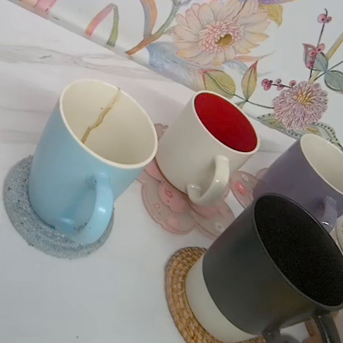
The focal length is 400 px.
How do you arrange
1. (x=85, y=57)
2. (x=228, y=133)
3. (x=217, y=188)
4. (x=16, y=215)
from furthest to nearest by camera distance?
(x=85, y=57) > (x=228, y=133) > (x=217, y=188) > (x=16, y=215)

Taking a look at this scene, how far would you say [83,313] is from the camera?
1.061 feet

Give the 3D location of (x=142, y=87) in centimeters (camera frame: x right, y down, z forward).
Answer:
(-4.4, -11.0, 56.2)

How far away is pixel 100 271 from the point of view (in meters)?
0.354

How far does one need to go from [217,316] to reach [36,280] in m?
0.150

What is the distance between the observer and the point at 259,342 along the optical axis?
16.20 inches

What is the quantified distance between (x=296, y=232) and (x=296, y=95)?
389 mm

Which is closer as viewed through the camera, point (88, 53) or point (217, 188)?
point (217, 188)

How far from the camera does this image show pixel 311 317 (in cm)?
33.5

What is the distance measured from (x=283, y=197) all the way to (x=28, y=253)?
0.216 metres

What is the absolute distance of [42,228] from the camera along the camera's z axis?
33.6cm

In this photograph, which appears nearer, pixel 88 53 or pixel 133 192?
pixel 133 192

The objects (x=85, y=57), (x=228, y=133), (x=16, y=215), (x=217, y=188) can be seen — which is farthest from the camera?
(x=85, y=57)

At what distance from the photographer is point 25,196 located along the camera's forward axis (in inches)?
13.46

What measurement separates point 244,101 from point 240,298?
1.440 ft

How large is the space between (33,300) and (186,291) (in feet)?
0.469

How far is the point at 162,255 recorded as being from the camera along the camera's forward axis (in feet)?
1.337

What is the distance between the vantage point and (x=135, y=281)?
0.371m

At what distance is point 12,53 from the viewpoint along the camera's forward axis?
1.474ft

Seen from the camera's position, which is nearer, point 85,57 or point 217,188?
point 217,188

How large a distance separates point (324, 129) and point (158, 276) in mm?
501

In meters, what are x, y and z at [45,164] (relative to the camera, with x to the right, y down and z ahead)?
(-0.099, -0.005, 0.302)

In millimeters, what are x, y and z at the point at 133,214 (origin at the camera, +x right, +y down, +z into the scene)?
(-42, 40, 416)
